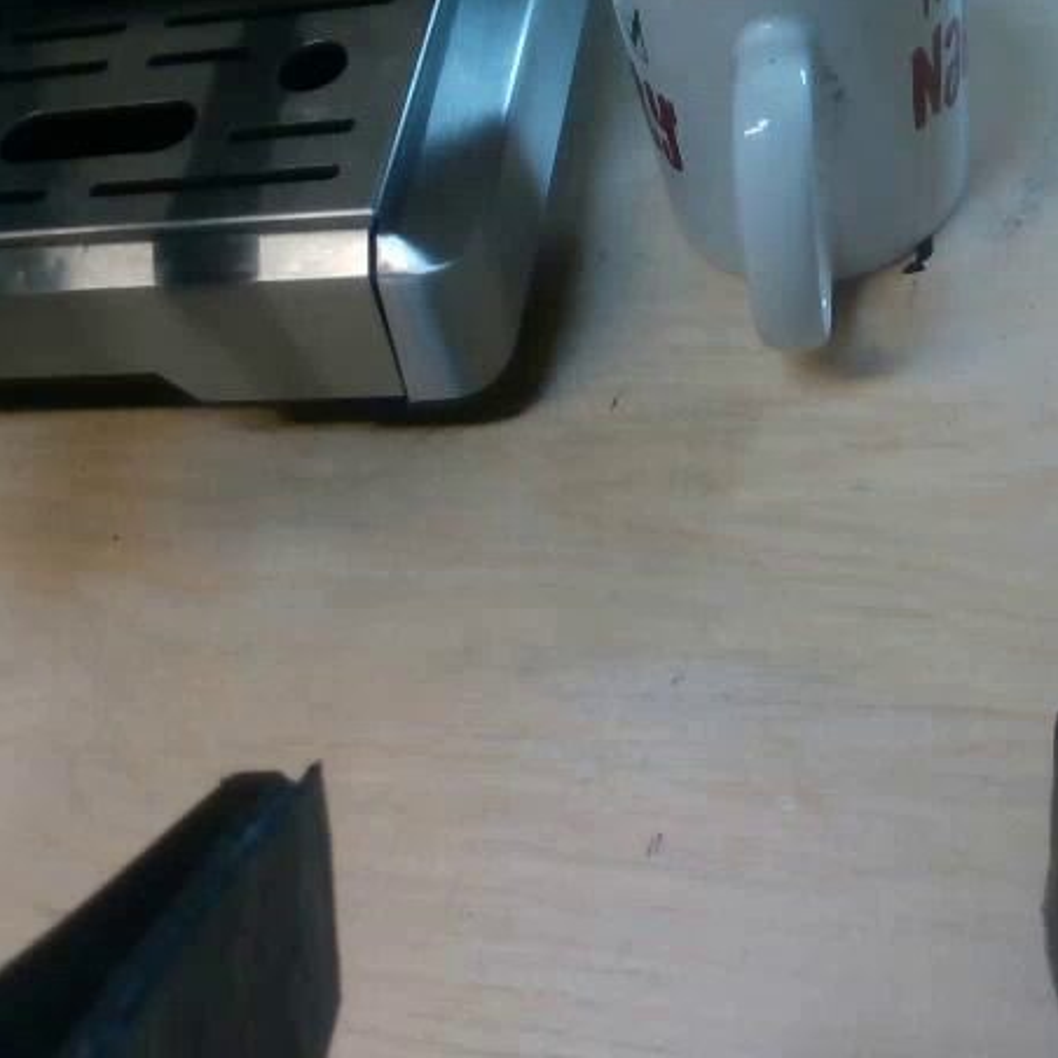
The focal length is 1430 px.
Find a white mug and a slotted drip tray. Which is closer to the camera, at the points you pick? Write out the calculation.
White mug: pixel (801, 62), depth ≈ 29.5 cm
Slotted drip tray: pixel (207, 92), depth ≈ 37.1 cm
Depths: 29.5 < 37.1
Closer: white mug
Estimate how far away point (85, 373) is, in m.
0.367
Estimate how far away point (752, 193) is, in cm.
29.3
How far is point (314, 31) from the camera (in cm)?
37.6
